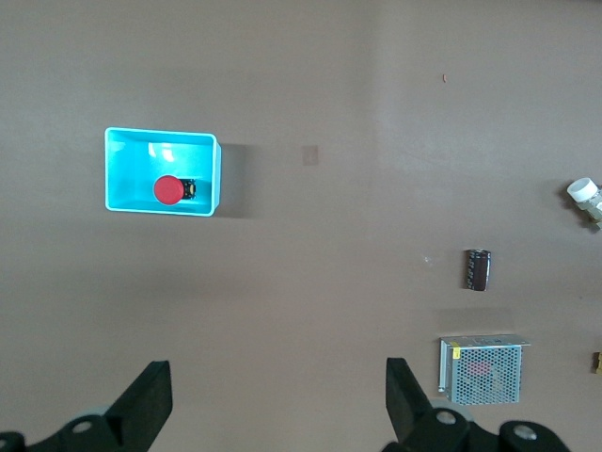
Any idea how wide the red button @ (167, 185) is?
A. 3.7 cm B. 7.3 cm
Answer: A
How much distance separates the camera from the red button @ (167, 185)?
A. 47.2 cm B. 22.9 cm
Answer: A
